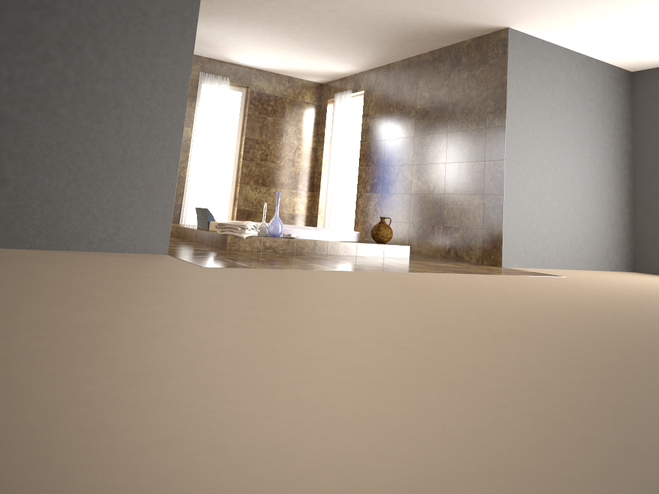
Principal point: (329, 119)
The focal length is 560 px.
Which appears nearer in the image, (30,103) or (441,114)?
(30,103)

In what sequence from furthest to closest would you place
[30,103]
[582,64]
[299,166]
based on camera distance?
[299,166]
[582,64]
[30,103]

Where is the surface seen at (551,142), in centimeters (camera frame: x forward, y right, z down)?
(613, 245, 26)

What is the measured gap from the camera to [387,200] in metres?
7.22

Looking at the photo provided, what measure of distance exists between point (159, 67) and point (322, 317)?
8.32 ft

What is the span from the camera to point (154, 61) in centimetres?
390

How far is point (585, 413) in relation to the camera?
1.11 m

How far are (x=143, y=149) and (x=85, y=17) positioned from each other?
95cm

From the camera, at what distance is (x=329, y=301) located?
2.31 meters

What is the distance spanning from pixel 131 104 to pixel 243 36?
11.1 feet

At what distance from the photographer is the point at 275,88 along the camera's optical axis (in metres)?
8.70

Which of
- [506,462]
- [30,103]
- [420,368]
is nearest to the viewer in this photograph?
[506,462]

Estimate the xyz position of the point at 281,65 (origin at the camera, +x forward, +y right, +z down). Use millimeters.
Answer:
(8243, -711, -799)

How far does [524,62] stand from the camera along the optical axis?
6.03m

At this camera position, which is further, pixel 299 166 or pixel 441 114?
pixel 299 166

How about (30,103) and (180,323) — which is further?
(30,103)

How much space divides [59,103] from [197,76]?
14.9 ft

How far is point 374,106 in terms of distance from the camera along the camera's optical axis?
7.82m

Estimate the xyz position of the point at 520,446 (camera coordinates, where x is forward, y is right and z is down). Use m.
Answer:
(0.91, 0.31, 0.54)

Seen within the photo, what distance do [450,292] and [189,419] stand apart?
2.28 m

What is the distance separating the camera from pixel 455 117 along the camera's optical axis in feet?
21.0

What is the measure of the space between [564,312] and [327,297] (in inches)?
43.4

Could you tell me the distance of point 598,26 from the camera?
18.8 feet
